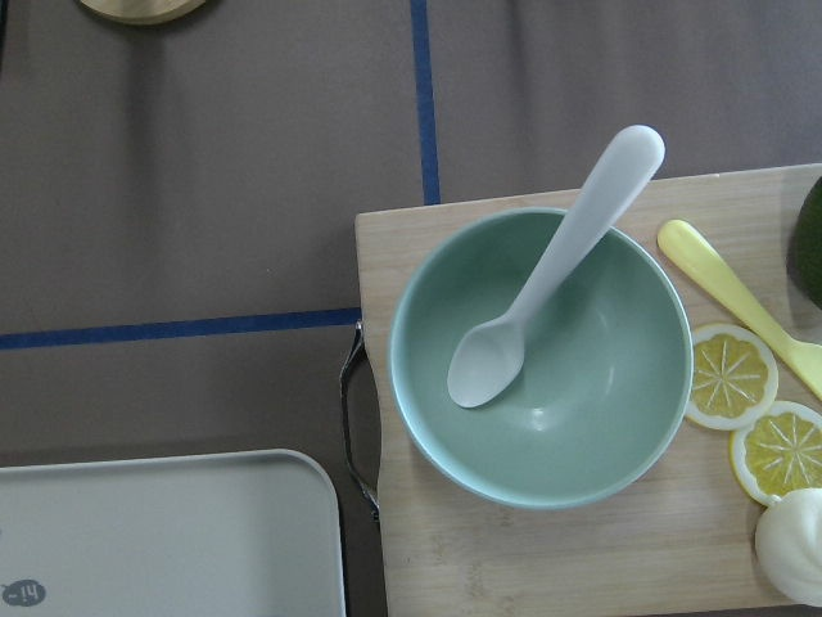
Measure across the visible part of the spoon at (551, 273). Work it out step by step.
Physical size ≈ 16.1 cm
Edge pixels: (455, 402), (658, 133)
Size in pixels = √((658 − 455)² + (402 − 133)²) = 337 px
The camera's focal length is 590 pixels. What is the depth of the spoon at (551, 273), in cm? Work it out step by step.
Distance = focal length × physical size ÷ size in pixels = 590 × 16.1 ÷ 337 = 28.2 cm
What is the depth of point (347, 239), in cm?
36.9
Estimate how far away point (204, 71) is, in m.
0.384
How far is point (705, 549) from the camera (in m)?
0.327
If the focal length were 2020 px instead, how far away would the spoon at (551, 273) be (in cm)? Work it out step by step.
Distance = focal length × physical size ÷ size in pixels = 2020 × 16.1 ÷ 337 = 96.5 cm
